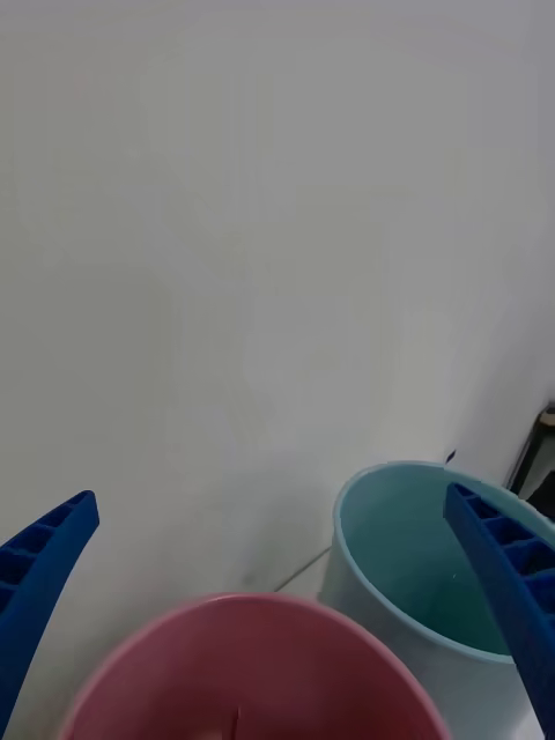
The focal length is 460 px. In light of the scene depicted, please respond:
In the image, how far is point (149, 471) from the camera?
28.4cm

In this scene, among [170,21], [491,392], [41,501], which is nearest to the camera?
[170,21]

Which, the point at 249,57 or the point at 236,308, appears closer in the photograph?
the point at 249,57

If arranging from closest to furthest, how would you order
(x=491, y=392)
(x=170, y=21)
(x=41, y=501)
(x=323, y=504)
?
(x=170, y=21) < (x=41, y=501) < (x=323, y=504) < (x=491, y=392)

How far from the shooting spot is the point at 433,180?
1.261ft

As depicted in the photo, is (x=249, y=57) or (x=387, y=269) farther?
(x=387, y=269)

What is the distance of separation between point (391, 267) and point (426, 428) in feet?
0.934

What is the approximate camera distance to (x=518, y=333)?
71.9cm

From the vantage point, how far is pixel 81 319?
21.5cm

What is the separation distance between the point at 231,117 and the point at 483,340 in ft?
1.661

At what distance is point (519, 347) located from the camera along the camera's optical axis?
75.7 cm

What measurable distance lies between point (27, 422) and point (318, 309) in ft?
0.683

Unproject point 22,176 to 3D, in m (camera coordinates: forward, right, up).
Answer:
(0.175, -0.098, 0.076)

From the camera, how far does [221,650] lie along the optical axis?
25.2cm

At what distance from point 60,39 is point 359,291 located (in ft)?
0.842

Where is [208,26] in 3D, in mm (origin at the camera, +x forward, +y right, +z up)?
(205, -31, 158)

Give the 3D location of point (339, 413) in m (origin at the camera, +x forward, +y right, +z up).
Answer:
(0.426, 0.059, -0.038)

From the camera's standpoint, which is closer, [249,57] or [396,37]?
[249,57]

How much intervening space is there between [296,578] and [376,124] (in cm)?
45.1

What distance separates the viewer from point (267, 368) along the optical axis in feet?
1.063

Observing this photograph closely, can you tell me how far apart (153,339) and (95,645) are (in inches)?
9.15

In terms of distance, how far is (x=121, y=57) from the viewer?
185mm

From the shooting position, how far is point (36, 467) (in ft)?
0.752
